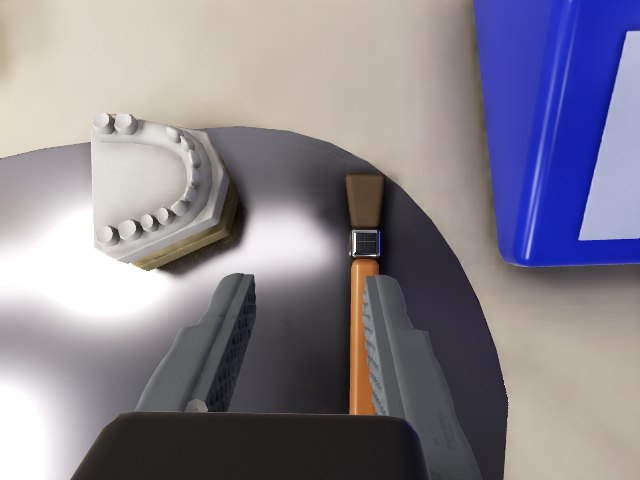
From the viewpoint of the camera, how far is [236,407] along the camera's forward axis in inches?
9.71

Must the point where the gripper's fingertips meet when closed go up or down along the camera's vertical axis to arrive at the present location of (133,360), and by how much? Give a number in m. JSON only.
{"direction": "down", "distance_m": 0.043}

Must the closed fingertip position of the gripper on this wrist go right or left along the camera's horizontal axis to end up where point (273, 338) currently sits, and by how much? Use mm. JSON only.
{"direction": "left", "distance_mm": 21}

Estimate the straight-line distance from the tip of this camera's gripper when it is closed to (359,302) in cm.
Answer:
8.0

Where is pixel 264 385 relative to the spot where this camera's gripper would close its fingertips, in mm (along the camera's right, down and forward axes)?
(-25, 54, 81)

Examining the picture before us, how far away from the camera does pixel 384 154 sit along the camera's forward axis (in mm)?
271

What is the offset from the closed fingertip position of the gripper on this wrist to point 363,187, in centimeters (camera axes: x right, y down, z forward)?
(2.6, -4.7, 8.8)

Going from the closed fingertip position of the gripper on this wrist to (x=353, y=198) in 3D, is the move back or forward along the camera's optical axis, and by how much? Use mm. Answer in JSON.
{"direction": "forward", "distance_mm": 87}

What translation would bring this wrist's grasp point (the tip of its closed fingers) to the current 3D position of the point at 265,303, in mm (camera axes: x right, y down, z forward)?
(-25, 14, 89)

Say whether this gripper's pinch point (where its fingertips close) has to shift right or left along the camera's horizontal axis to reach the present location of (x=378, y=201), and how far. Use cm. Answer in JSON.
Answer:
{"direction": "right", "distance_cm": 3.4}

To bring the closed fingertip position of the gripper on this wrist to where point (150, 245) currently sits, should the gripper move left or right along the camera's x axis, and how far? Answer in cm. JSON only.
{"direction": "left", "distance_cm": 7.3}

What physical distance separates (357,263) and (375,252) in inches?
0.43

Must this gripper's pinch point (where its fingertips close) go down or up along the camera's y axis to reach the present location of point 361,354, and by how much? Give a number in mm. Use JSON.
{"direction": "down", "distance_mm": 36}

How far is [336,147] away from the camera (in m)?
0.272

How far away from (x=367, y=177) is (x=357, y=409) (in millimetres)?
116

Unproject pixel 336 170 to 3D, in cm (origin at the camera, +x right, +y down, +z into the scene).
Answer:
(0.9, -3.8, 26.9)

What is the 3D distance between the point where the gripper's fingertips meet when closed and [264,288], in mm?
94

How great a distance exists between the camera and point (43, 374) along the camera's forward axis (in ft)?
0.825

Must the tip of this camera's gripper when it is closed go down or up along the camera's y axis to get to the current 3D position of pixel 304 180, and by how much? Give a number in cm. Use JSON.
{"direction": "up", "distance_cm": 5.2}
